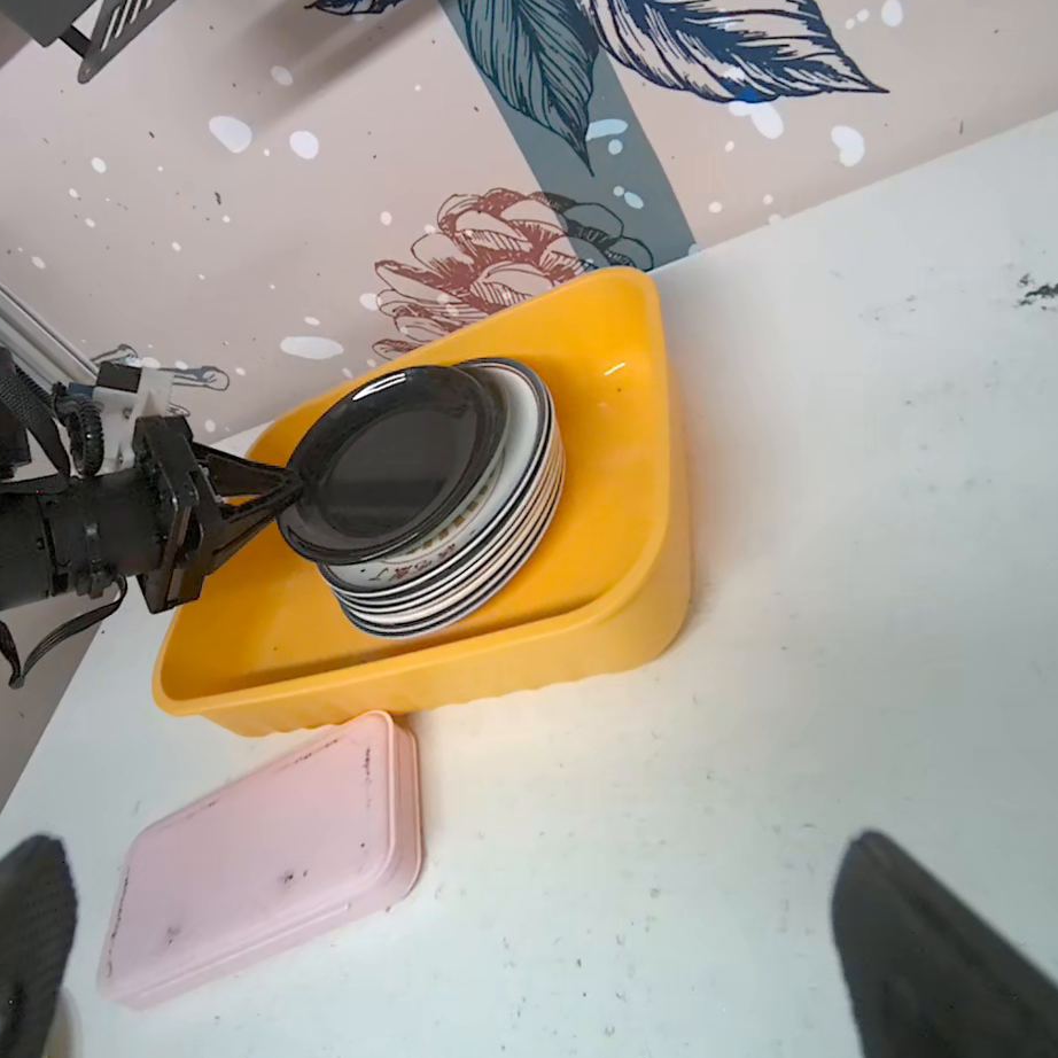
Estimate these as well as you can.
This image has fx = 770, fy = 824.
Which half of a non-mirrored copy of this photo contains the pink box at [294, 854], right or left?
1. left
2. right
1
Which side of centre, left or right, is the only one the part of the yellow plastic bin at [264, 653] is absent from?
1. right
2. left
1
